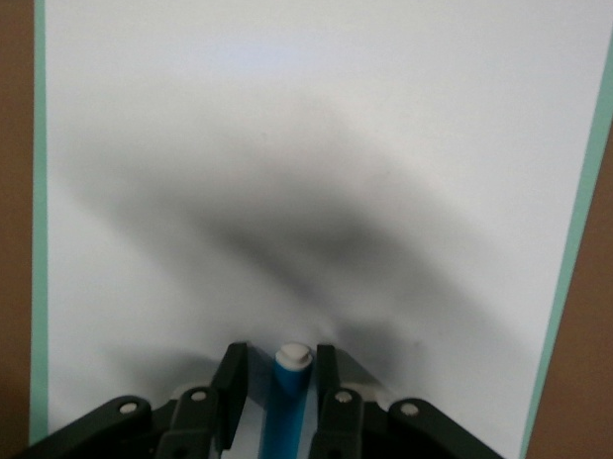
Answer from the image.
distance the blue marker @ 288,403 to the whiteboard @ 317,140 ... 10.5 cm.
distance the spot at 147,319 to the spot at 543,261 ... 16.6 cm.
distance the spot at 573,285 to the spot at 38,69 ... 23.2 cm.
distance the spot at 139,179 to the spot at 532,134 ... 15.6 cm.
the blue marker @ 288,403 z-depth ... 15.3 cm.
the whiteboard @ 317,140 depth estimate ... 14.9 cm.
